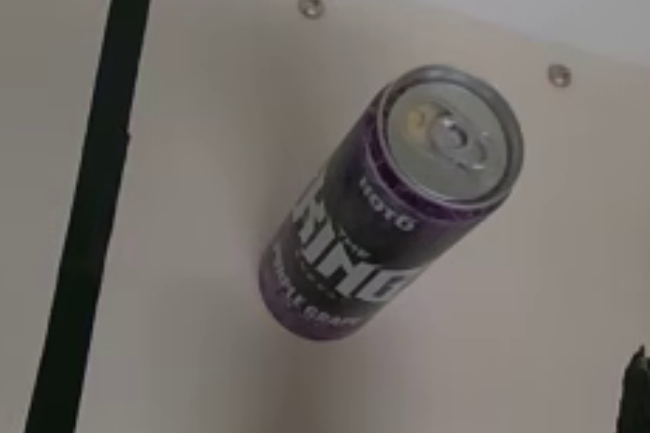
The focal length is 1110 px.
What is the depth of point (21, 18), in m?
0.511
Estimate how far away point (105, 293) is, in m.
0.481
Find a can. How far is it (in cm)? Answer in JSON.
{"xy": [426, 164], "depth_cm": 37.2}
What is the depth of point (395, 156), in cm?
37.0
